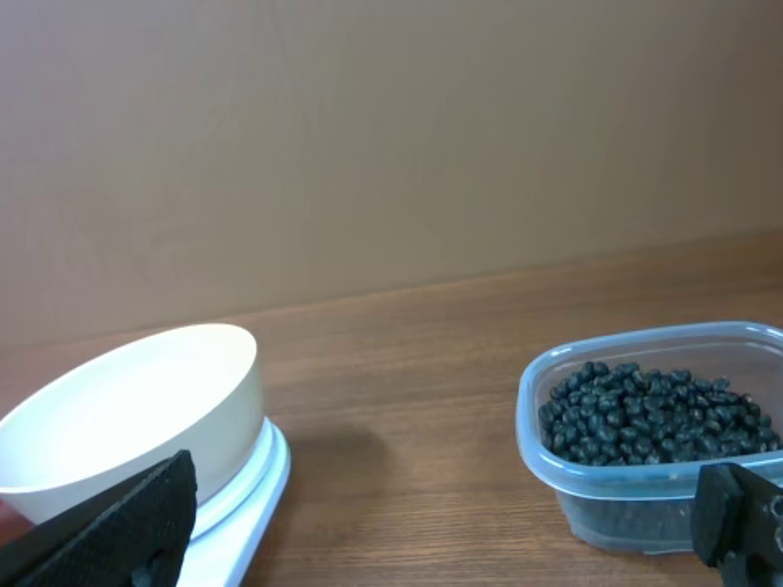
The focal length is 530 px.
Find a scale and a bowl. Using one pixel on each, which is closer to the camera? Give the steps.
Scale: pixel (232, 520), depth ≈ 32.1 cm
Bowl: pixel (162, 397), depth ≈ 40.5 cm
Comparison: 32.1 < 40.5
Closer to the camera: scale
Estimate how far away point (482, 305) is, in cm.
56.4
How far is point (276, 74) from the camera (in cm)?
56.0
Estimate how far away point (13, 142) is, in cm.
62.1
